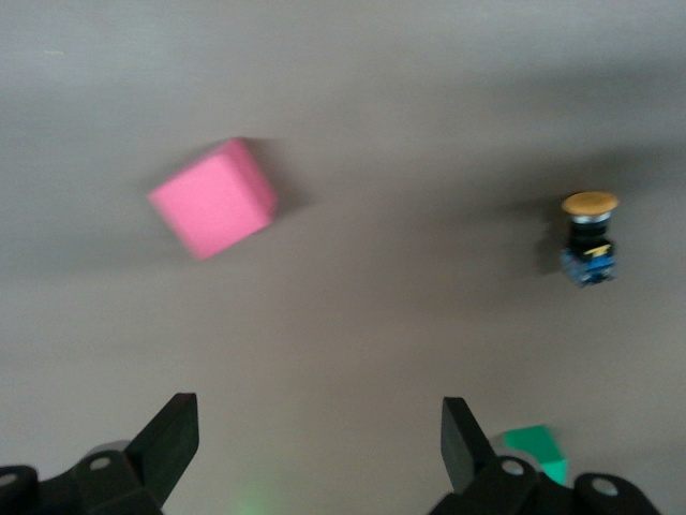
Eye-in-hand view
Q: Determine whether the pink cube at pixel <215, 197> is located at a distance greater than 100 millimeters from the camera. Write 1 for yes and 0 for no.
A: 1
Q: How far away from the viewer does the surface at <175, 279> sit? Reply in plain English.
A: Depth: 380 millimeters.
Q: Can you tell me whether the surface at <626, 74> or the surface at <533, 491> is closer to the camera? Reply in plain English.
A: I'd say the surface at <533, 491>.
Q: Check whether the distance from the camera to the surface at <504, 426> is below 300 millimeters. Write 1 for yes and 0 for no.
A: 0
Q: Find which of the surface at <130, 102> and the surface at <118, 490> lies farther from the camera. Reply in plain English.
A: The farther one is the surface at <130, 102>.
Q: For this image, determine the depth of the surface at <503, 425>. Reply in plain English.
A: Around 493 millimeters.
